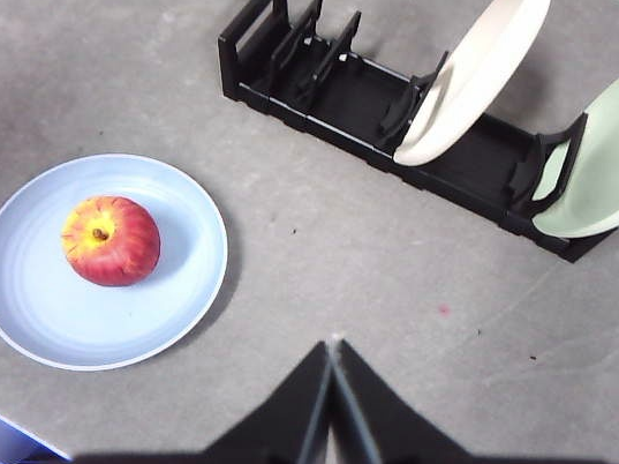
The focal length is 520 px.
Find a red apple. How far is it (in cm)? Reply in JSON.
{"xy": [113, 240], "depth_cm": 40.4}
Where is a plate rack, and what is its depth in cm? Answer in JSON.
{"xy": [348, 92], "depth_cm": 57.6}
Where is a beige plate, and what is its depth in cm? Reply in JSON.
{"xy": [482, 64], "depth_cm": 37.2}
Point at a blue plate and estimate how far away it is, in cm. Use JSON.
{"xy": [38, 301], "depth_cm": 44.6}
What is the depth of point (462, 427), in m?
0.448
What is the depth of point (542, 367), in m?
0.480
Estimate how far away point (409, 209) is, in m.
0.532
